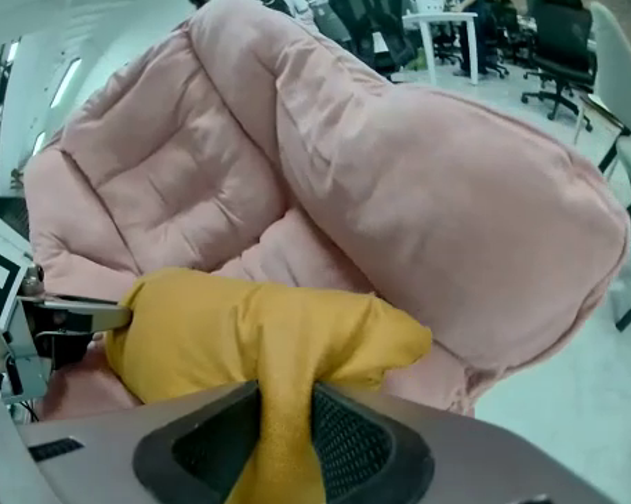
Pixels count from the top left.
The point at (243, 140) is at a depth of 358 millimetres.
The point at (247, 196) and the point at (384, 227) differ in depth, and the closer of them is the point at (384, 227).
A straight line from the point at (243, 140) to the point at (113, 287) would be 366 millimetres long.
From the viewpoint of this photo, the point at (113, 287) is 272 millimetres away.
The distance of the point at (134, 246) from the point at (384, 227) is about 460 millimetres.
